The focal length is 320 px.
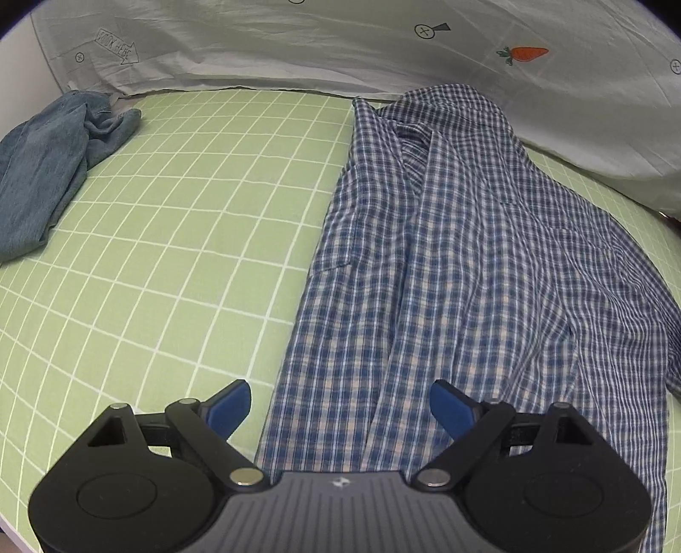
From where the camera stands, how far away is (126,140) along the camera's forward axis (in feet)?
1.110

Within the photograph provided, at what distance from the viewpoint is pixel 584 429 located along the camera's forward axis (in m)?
0.067

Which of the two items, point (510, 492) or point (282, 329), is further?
point (282, 329)

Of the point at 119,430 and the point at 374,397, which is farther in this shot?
the point at 374,397

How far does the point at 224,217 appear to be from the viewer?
267mm

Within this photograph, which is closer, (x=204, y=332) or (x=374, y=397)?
(x=374, y=397)

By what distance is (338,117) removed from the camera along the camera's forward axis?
1.192 ft

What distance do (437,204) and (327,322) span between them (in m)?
0.123

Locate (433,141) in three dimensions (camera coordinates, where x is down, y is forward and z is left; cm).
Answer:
(-16.0, 26.4, -9.0)

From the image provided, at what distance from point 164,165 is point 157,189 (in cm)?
4.5

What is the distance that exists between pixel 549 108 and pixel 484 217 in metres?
0.306

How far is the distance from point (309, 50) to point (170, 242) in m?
0.368

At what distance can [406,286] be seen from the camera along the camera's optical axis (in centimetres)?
20.4

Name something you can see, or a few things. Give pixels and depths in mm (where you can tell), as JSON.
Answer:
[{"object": "green grid-lined sheet", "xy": [179, 221], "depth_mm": 264}, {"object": "blue-checked cotton shirt", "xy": [447, 264], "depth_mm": 203}, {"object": "crumpled denim garment", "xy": [47, 170]}]

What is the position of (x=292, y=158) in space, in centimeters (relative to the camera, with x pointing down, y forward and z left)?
(-16.2, 31.3, 5.1)

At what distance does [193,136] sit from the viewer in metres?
0.337

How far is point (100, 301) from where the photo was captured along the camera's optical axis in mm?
221

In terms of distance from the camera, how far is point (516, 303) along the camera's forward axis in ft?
0.615
